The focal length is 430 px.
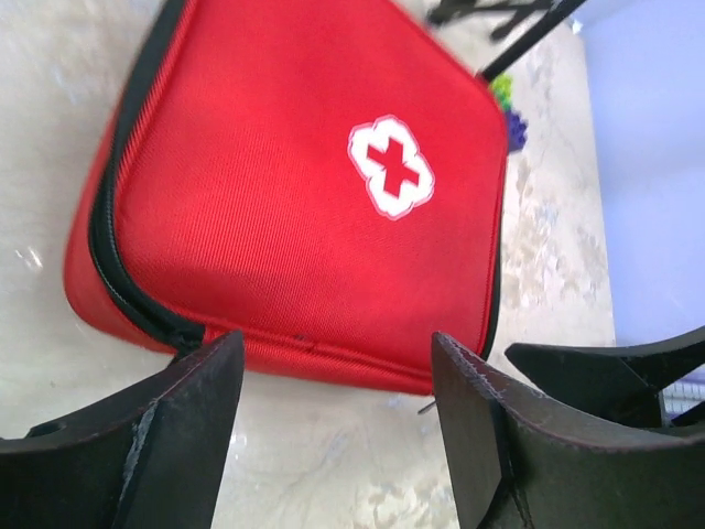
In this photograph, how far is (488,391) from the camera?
0.091 meters

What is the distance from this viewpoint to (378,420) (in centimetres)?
35.5

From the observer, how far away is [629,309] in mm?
740

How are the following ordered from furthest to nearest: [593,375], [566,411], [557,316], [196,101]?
[557,316] > [593,375] > [196,101] > [566,411]

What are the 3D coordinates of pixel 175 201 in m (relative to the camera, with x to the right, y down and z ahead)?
(-0.072, -0.026, 0.169)

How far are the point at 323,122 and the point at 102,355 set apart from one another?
6.71 inches

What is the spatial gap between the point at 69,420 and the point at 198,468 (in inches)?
1.48

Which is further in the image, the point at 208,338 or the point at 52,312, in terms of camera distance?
the point at 52,312

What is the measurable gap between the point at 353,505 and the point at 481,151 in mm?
283

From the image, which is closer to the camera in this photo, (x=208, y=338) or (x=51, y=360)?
(x=208, y=338)

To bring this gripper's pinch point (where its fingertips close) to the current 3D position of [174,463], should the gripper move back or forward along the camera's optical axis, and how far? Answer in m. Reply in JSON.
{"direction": "back", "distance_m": 0.058}

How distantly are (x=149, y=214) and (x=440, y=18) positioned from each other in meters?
0.404

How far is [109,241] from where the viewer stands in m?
0.155

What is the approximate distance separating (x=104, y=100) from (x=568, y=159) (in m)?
0.656

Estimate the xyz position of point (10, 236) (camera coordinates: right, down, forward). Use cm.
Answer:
(-17.1, -1.6, 20.8)

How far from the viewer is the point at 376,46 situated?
249 millimetres

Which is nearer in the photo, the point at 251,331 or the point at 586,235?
the point at 251,331

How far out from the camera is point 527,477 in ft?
0.222

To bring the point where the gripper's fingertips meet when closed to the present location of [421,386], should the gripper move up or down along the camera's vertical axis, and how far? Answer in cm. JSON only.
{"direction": "down", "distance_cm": 4.8}

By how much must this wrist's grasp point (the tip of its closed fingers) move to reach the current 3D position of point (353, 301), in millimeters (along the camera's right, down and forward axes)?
(5, -7, 75)

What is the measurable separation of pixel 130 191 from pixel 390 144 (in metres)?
0.142

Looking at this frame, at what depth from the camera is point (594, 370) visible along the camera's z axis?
270 millimetres

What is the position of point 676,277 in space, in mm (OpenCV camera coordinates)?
(520, 15, 695)

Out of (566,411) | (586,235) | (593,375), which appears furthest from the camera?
(586,235)

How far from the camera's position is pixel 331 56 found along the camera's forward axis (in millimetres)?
226

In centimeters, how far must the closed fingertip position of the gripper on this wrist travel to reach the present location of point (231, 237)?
6.9

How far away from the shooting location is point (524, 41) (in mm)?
343
